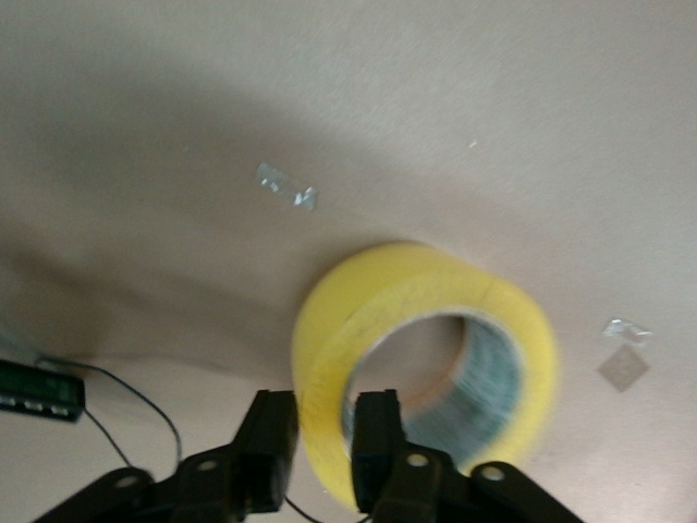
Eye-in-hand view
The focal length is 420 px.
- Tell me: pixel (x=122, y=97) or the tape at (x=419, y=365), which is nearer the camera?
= pixel (x=122, y=97)
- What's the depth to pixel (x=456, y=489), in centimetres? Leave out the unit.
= 9.6
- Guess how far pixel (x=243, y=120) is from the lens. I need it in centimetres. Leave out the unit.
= 17.5
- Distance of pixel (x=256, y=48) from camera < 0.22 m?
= yes
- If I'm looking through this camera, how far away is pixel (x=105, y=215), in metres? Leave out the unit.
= 0.179
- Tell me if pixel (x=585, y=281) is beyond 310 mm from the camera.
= no
